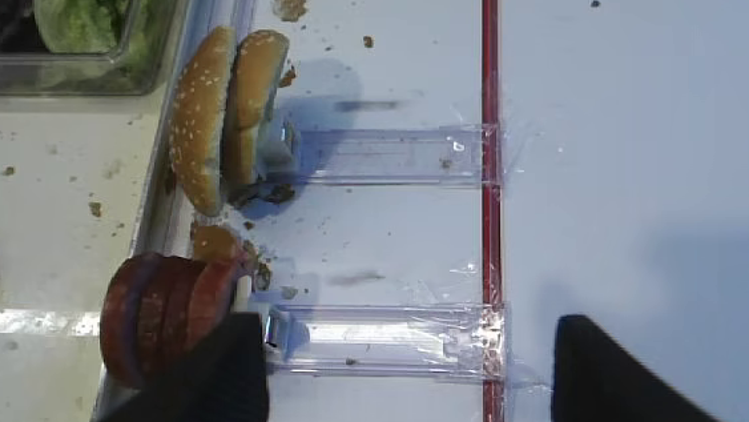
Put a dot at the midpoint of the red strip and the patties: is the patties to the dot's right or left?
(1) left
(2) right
(1) left
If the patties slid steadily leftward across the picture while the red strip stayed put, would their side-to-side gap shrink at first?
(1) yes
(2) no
(2) no
